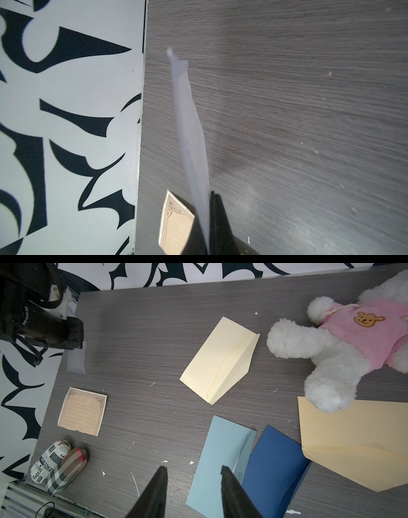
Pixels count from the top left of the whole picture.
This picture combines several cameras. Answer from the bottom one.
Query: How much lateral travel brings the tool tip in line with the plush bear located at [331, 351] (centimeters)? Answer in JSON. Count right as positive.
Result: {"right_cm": 25.5}
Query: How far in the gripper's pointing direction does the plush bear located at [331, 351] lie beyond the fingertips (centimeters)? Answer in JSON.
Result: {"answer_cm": 21.4}
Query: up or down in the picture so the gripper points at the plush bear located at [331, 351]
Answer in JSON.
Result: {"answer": "up"}
